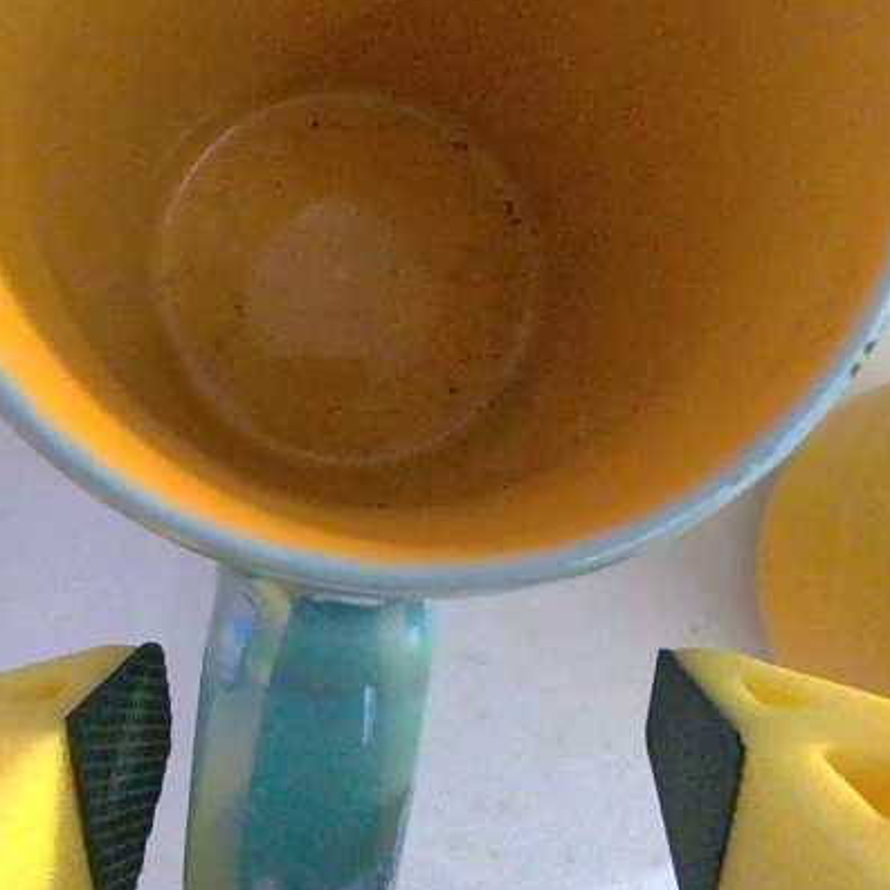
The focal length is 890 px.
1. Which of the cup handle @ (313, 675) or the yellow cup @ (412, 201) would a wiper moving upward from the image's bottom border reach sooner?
the cup handle
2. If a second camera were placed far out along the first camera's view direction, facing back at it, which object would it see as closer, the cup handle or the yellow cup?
the yellow cup
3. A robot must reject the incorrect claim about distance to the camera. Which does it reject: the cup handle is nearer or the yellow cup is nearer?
the yellow cup is nearer
